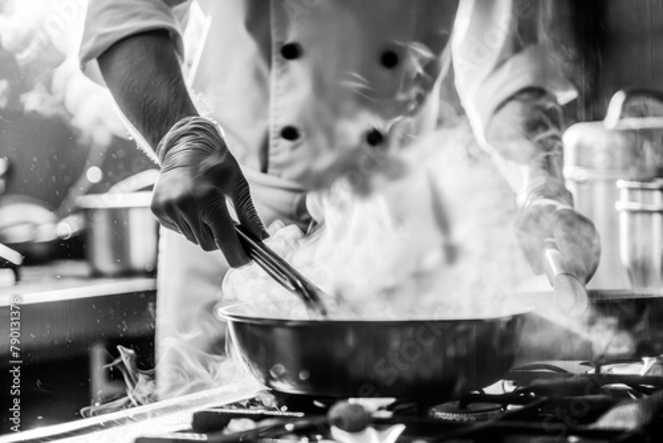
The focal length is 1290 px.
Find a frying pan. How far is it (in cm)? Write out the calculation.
Position in the image: (374, 353)
Edges: (231, 350), (512, 358)
Span in the image = sqrt((512 - 231)^2 + (358 - 350)^2) = 281 px
Real span: about 27.2 cm
Depth = focal length * real span / span in the image = 1290 * 27.2 / 281 = 124.9 cm
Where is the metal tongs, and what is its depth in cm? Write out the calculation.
Position in the image: (284, 273)
Edges: (235, 228), (326, 313)
Span in the image = sqrt((326 - 235)^2 + (313 - 228)^2) = 125 px
Real span: about 12.7 cm
Depth = focal length * real span / span in the image = 1290 * 12.7 / 125 = 131.1 cm
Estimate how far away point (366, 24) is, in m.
1.67
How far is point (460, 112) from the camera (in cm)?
174.1
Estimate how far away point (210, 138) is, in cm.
140.2
